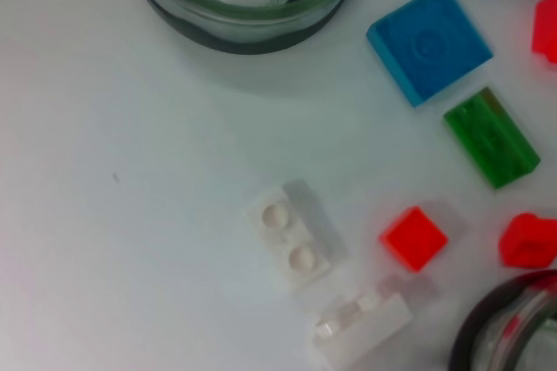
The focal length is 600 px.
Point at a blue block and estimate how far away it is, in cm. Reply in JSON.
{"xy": [427, 41], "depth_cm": 21.0}
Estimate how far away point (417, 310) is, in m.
0.204
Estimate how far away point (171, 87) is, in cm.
20.5
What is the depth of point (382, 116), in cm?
21.3
